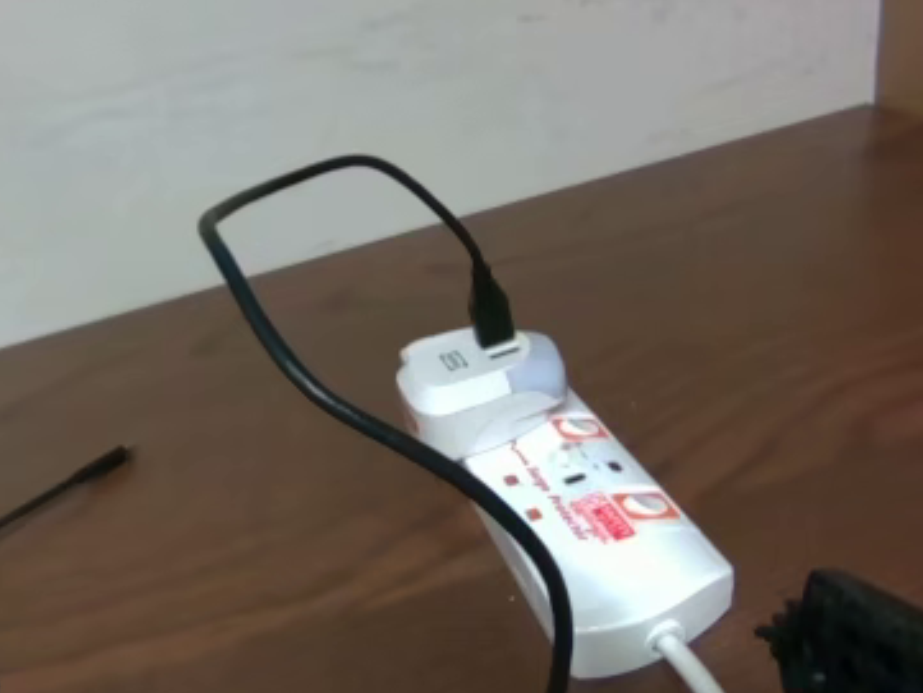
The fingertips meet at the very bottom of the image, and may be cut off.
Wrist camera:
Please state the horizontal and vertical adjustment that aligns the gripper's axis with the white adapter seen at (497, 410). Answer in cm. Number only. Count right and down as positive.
6.1, 8.8

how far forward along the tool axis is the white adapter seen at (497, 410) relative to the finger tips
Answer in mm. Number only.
235

